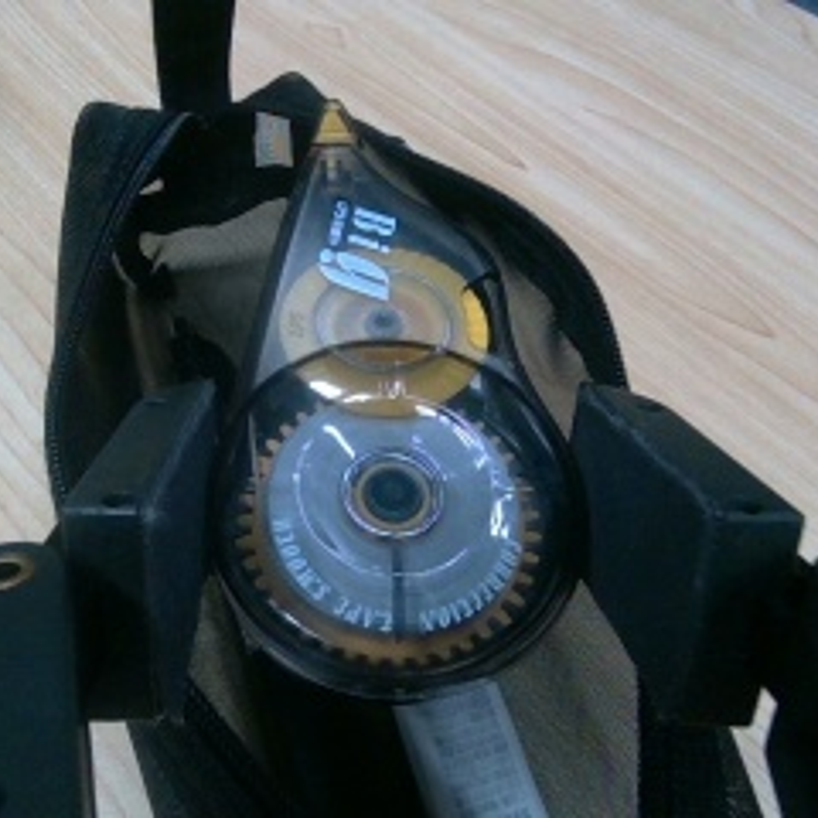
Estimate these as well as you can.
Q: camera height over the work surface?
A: 170 millimeters
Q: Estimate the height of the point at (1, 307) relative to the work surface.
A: 0 millimeters
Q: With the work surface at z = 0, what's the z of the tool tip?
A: 72 millimeters
